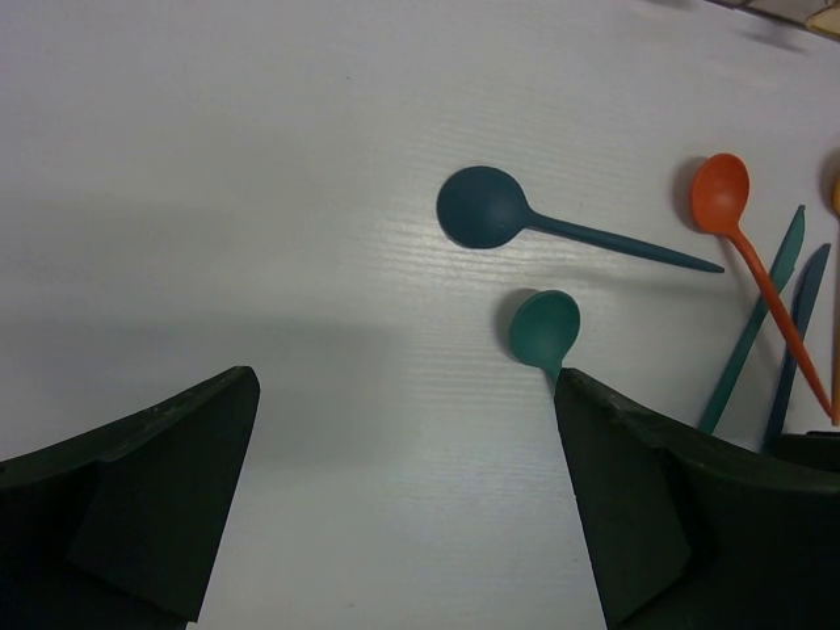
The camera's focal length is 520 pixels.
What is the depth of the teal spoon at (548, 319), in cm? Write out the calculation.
True size ≈ 4.2 cm
Edge pixels: (528, 363), (561, 292)
Apparent size = sqrt((561 - 528)^2 + (363 - 292)^2) = 78 px
Depth = focal length * true size / apparent size = 520 * 4.2 / 78 = 28.0 cm
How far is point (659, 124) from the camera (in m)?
0.283
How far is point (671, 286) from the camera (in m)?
0.295
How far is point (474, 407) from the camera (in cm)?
27.7
